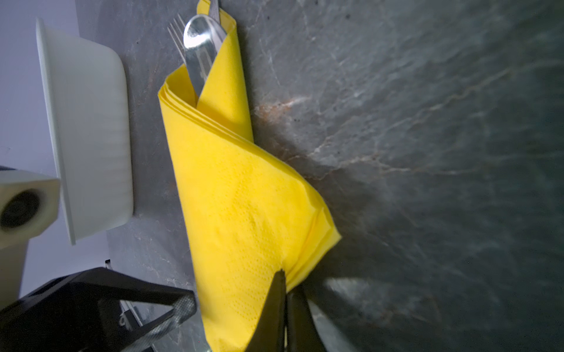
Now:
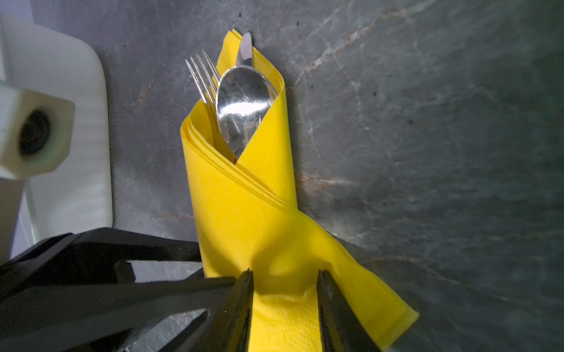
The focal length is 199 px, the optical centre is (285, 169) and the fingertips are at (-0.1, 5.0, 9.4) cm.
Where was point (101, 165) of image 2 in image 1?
[123, 153]
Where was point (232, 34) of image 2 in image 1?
[203, 1]
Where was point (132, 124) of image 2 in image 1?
[144, 110]
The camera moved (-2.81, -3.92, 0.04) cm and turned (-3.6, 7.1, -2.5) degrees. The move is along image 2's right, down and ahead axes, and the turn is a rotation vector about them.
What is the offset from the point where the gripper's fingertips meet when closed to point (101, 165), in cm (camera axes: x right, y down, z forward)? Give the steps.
Match in image 1: (123, 153)
Lens distortion: small
Corrected for the turn = (123, 153) rotated by (3.6, -7.1, 2.5) degrees = (77, 129)
Disparity in y = 129 − 165 = -36 px
Pixels from centre = 129 − 169 = -40 px
Depth = (focal length × move down − pixels from centre × move ahead) / disparity = (199 × (-3.92) − (-40) × 0.04) / (-36) = (-780.08 − (-1.6)) / (-36) = -778.48 / (-36) = 21.6 cm
Right of the camera = (x − centre x) × depth / focal length = (101 − 285) × 21.6 / 199 = -20.0 cm
Down from the camera = (y − centre y) × depth / focal length = (165 − 169) × 21.6 / 199 = -0.4 cm
From the fingertips = (right, down, depth) − fingertips = (-20.0, -0.4, 21.6) − (-0.1, 5.0, 9.4) = (-19.9, -5.4, 12.2) cm
Between the fingers? no
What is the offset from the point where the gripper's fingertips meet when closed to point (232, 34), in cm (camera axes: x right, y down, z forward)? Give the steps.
Match in image 1: (203, 1)
Lens distortion: small
Corrected for the turn = (203, 1) rotated by (3.6, -7.1, 2.5) degrees = (175, -38)
Disparity in y = -38 − 34 = -72 px
Pixels from centre = -38 − 169 = -207 px
Depth = (focal length × move down − pixels from centre × move ahead) / disparity = (199 × (-3.92) − (-207) × 0.04) / (-72) = (-780.08 − (-8.28)) / (-72) = -771.8 / (-72) = 10.7 cm
Right of the camera ≈ -2.8 cm
Down from the camera ≈ -6.8 cm
From the fingertips = (right, down, depth) − fingertips = (-2.8, -6.8, 10.7) − (-0.1, 5.0, 9.4) = (-2.7, -11.8, 1.3) cm
Between the fingers? no
